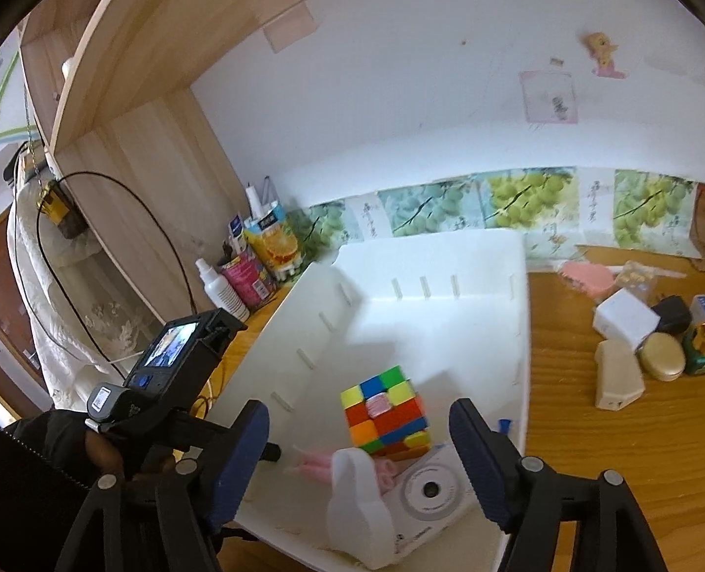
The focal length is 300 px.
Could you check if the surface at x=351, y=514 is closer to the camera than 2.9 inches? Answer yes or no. no
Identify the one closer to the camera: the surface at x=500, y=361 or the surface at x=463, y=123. surface at x=500, y=361
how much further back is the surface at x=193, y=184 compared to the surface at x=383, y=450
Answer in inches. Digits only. 10.8
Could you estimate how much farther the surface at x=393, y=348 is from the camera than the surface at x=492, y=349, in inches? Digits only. 2.1
